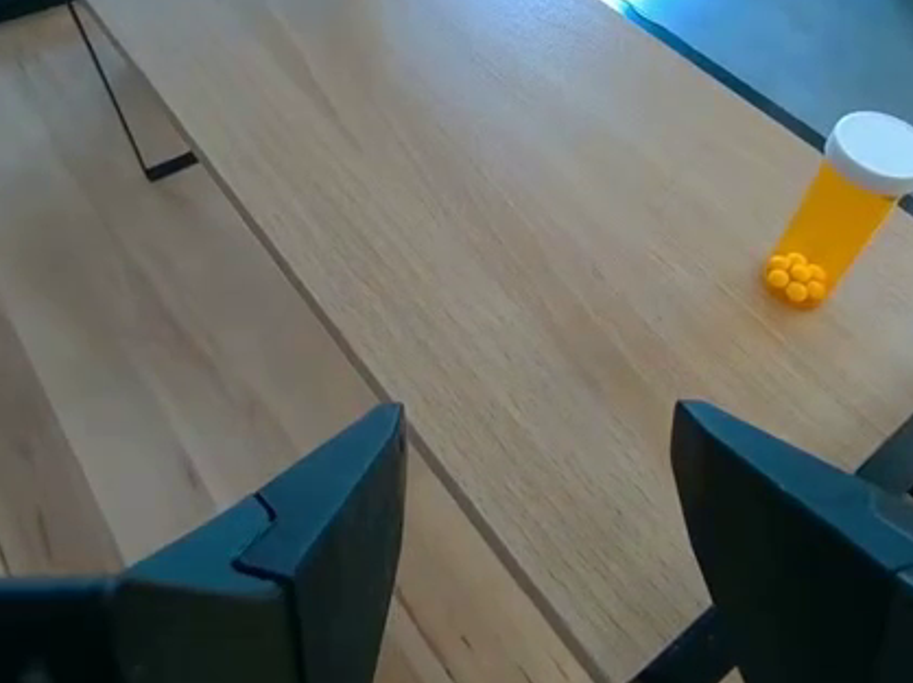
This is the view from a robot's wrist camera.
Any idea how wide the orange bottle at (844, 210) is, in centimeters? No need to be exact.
The physical width of the orange bottle at (844, 210) comes out to 2 cm.

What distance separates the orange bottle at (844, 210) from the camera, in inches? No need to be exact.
The camera is separated from the orange bottle at (844, 210) by 8 in.

